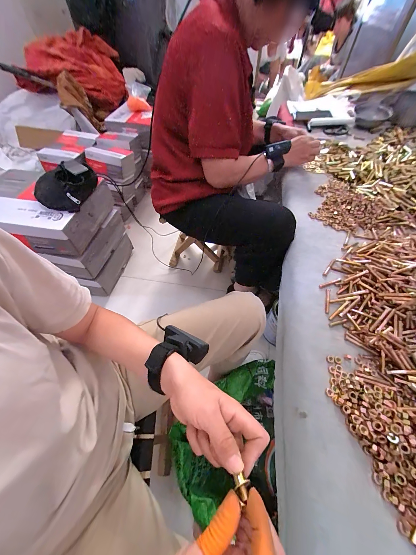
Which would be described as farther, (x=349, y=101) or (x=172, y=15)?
(x=172, y=15)

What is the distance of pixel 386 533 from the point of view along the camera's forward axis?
0.894ft

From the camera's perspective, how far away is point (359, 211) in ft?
1.951

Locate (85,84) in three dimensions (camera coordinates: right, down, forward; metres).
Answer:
(-0.726, -1.143, 1.264)

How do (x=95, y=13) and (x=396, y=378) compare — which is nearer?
(x=396, y=378)

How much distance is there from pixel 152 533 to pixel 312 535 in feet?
0.746

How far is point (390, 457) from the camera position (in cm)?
29.8

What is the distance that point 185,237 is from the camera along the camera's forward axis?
1103 millimetres

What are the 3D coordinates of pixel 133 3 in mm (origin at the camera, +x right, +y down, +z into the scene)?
(-520, -1904, 1484)

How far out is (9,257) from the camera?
21.3cm

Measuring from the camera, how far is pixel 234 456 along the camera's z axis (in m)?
0.208

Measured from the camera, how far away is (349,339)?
1.366 feet

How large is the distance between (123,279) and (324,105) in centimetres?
125.4

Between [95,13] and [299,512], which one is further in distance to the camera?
[95,13]

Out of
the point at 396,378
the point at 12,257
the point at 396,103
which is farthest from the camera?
the point at 396,103

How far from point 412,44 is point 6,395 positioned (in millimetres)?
1981

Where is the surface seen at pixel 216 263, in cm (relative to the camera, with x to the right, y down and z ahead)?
(4.3, -6.9, 104.0)

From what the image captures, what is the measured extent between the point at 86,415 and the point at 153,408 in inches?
6.84

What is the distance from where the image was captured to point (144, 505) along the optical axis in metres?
0.344

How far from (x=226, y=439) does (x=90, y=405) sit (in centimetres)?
21.1

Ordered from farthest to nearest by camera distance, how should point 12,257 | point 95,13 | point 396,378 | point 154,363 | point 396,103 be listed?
point 95,13 → point 396,103 → point 396,378 → point 154,363 → point 12,257

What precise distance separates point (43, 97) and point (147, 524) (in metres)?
2.005

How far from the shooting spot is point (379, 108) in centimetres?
90.9
